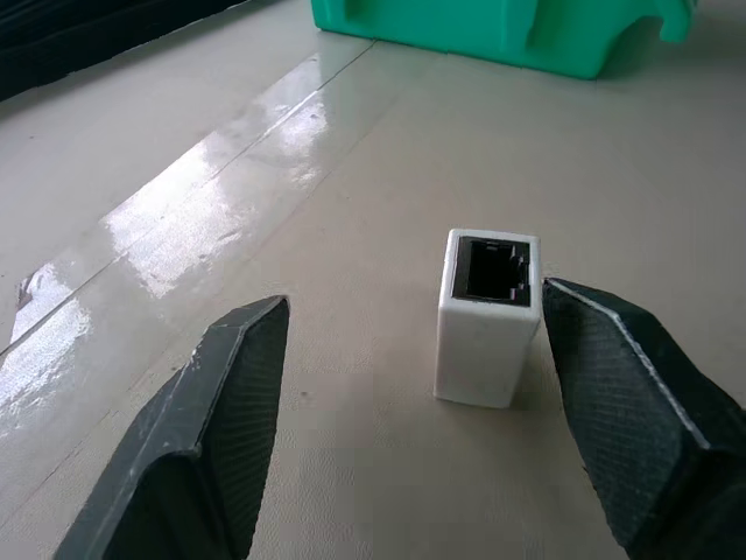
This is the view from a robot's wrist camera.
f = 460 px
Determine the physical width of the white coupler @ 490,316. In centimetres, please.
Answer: 1.7 centimetres.
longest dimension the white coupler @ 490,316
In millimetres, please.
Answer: 38 millimetres.
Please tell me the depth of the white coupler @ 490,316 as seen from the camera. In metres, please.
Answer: 0.079 metres.
